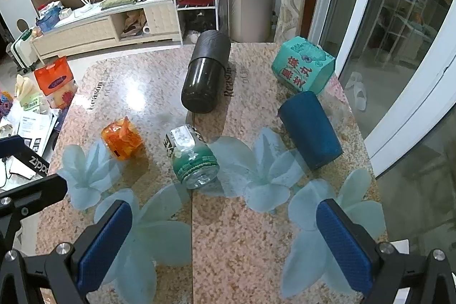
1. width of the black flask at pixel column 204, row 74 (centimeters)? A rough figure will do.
7 cm.
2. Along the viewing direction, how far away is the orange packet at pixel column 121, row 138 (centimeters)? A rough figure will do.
32 cm.
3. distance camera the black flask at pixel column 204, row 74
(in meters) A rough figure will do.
0.38 m.
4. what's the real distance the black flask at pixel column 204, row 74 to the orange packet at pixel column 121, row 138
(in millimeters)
179 mm.
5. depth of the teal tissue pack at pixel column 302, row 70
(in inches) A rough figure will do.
14 in.
